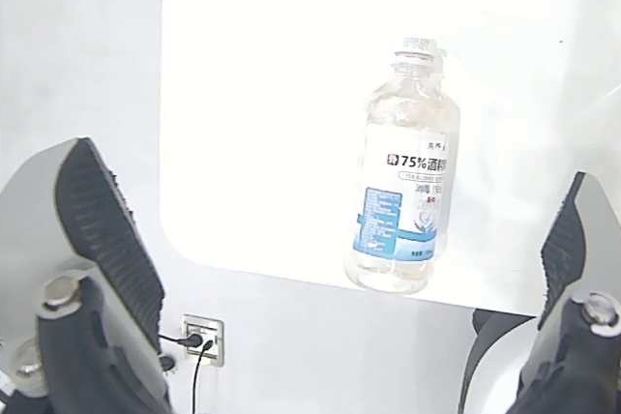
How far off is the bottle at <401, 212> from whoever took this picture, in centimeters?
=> Around 31.3 cm
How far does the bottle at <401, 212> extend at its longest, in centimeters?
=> Around 17.9 cm
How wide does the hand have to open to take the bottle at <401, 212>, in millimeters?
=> Around 64 mm
